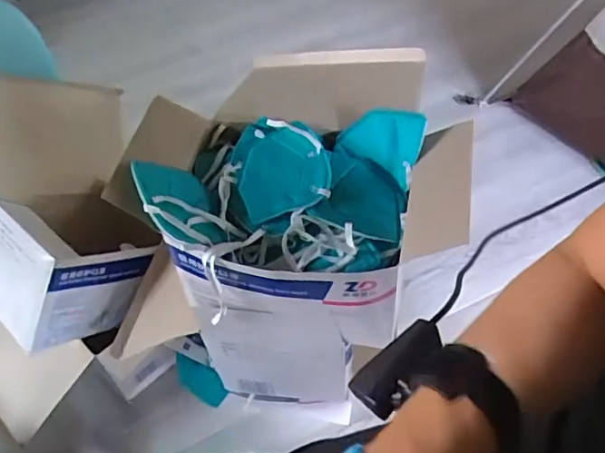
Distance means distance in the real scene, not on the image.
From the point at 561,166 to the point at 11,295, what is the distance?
4.126ft

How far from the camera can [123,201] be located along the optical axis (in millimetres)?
561

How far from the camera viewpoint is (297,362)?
71.8cm

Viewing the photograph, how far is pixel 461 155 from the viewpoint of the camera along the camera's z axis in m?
0.643

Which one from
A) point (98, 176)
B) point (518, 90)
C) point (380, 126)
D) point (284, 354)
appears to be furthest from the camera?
point (518, 90)

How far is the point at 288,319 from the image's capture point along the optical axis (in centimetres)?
63.1

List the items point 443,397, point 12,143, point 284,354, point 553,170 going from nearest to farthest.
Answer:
point 443,397 → point 284,354 → point 12,143 → point 553,170

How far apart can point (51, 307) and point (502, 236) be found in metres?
0.965

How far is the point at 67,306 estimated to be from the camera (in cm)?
85.0

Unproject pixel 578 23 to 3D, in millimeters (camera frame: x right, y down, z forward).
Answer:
(712, -524, 1387)

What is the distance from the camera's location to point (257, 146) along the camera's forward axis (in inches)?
25.30

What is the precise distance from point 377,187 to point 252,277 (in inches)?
7.28

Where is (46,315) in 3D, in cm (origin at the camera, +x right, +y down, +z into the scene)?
(-39.7, 13.8, 82.7)

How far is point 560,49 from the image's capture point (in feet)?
4.759

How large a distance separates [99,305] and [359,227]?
51.6 centimetres

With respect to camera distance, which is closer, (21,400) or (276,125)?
(276,125)

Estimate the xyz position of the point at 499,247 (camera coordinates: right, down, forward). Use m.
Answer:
(0.458, 0.049, 1.242)

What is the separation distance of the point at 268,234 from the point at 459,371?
12.68 inches

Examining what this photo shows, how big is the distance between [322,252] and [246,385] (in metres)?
0.310

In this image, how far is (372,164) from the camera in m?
0.640

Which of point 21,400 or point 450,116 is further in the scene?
point 450,116

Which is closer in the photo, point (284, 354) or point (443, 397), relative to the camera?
point (443, 397)

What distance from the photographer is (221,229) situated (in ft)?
1.938
